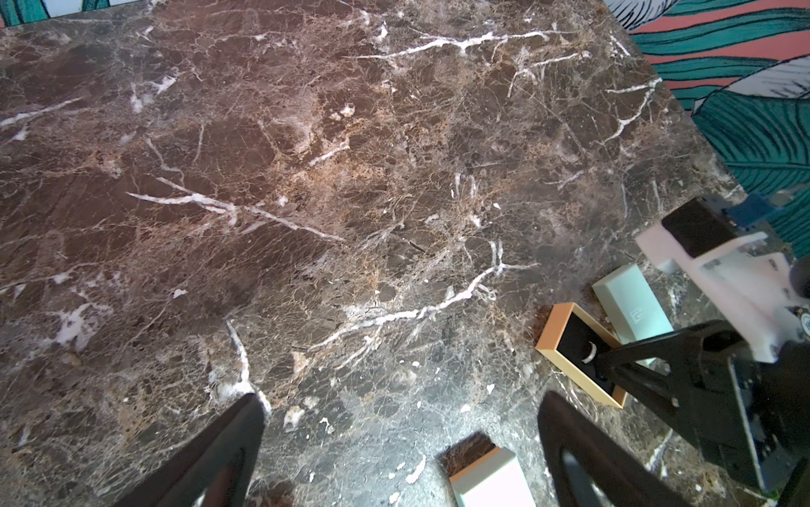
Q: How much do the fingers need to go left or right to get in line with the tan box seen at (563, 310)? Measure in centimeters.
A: 15.5 centimeters right
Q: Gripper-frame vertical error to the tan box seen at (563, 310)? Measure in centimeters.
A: 8.2 centimeters down
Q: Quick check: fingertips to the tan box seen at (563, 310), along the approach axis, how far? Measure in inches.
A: 5.8 inches
